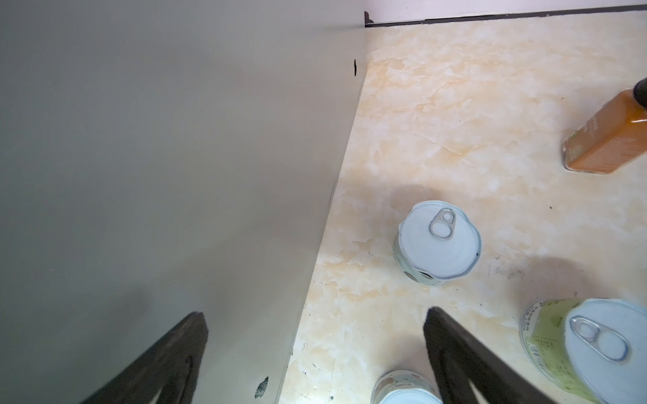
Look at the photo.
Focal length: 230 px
camera range to the green-labelled tin located at x=544, y=344 ... 20cm
deeper object, the spot at x=449, y=106 vs the spot at x=116, y=109 ... The spot at x=449, y=106
the spot at x=401, y=314 distance from viewpoint ... 26cm
